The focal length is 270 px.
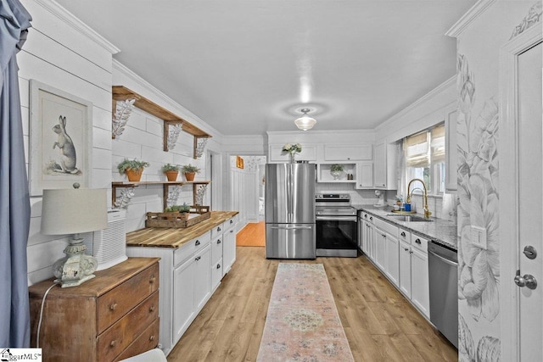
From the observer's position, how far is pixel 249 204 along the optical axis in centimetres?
884

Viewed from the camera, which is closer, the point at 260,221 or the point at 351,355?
the point at 351,355

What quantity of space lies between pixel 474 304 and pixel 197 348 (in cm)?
200

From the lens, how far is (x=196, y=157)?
428cm

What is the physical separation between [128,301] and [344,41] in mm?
2250

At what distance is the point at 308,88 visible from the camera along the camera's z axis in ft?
9.78

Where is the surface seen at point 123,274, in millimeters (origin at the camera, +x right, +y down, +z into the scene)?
(-891, 562, 1643)

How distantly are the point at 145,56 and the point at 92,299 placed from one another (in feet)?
6.06

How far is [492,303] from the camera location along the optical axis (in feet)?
4.93

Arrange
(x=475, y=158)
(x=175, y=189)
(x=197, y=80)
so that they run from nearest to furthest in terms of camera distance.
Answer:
(x=475, y=158), (x=197, y=80), (x=175, y=189)

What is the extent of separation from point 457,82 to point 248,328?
101 inches

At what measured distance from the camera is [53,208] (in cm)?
135

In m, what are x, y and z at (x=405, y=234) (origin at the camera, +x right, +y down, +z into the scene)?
(1.45, 0.58, 2.95)

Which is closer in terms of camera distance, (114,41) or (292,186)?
(114,41)

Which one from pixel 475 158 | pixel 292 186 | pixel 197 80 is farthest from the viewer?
pixel 292 186

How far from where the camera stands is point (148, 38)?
1.96m

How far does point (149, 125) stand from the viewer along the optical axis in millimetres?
3004

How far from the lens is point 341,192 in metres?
5.53

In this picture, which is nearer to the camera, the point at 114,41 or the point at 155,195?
the point at 114,41

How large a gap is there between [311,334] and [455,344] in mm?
1101

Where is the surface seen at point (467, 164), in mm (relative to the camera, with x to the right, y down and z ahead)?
(1220, -105, 1695)

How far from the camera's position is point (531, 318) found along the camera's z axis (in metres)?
1.28

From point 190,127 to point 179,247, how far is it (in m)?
2.04
